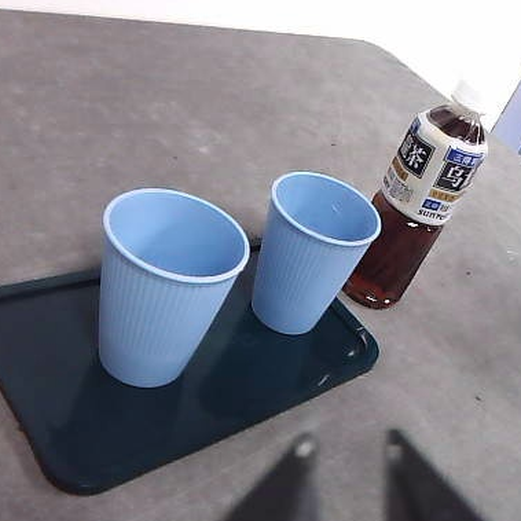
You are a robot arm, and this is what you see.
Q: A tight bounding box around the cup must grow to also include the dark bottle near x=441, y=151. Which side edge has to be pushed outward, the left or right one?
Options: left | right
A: right
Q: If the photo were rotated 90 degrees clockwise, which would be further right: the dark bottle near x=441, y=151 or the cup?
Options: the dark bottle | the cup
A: the dark bottle
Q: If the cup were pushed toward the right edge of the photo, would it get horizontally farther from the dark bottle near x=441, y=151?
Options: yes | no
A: no
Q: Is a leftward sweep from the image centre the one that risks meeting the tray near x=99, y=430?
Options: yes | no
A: yes
